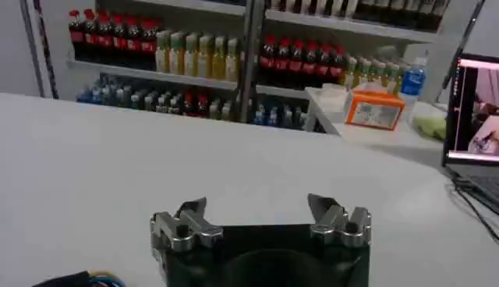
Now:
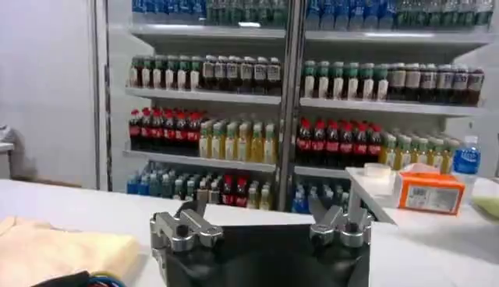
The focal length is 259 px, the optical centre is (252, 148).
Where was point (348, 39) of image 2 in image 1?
out of view
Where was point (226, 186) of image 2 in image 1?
[186, 103]
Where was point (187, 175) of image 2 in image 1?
[144, 91]
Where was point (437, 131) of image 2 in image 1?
[396, 57]
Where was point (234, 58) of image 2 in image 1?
out of view
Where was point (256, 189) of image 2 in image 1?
[217, 107]
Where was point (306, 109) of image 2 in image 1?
[271, 24]
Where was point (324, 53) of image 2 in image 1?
out of view
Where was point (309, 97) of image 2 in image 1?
[276, 9]
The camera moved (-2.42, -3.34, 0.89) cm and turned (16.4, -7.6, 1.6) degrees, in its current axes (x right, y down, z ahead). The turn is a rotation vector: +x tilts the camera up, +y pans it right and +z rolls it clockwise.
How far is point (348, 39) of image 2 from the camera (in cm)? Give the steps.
In image 1: out of view, so can't triangulate
Depth by eye ≈ 128.7 cm
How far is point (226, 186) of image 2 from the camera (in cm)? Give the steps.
In image 1: (186, 103)
Lens distortion: small
Corrected for the turn = (186, 103) rotated by (-16.4, 7.6, -1.6) degrees = (222, 179)
Parallax in y = 179 − 186 = -7 px, too small to triangulate
Depth by eye ≈ 144.4 cm
